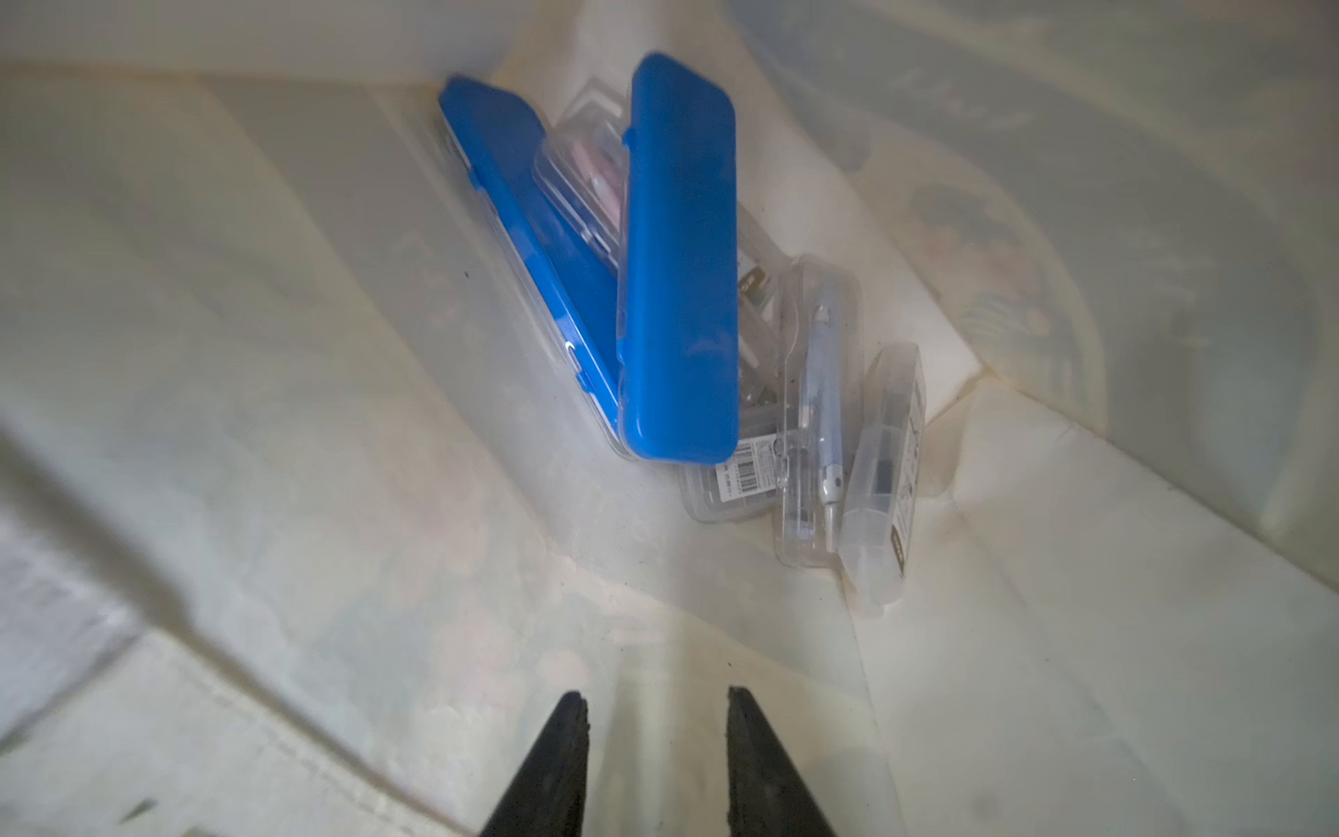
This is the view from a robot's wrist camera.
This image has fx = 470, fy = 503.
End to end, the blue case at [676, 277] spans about sixteen centimetres.
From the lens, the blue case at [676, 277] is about nineteen centimetres away.
